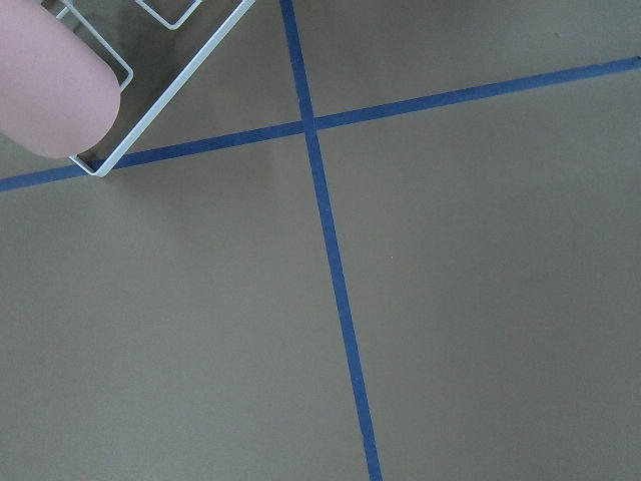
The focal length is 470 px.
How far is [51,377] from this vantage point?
0.375 m

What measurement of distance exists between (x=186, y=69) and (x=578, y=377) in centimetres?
39.6

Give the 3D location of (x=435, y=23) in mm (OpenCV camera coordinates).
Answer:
(90, -173, 367)

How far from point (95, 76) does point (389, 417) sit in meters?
0.325

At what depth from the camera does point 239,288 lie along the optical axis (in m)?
0.373

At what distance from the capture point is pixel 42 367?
37.4 cm

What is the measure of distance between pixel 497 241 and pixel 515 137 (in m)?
0.083

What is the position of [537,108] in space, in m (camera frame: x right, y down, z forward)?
(0.171, -0.107, 0.369)

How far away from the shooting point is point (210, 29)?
0.367 meters

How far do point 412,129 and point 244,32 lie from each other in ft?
0.501

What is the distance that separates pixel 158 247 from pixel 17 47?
0.168 metres

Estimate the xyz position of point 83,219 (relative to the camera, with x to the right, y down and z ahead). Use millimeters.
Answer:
(-189, -19, 372)

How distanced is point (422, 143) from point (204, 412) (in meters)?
0.277

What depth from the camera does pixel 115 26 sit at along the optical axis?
14.43 inches

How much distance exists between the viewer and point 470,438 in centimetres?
37.6

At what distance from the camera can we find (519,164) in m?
0.370

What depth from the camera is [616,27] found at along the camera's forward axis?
367mm

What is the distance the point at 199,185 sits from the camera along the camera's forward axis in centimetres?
37.1
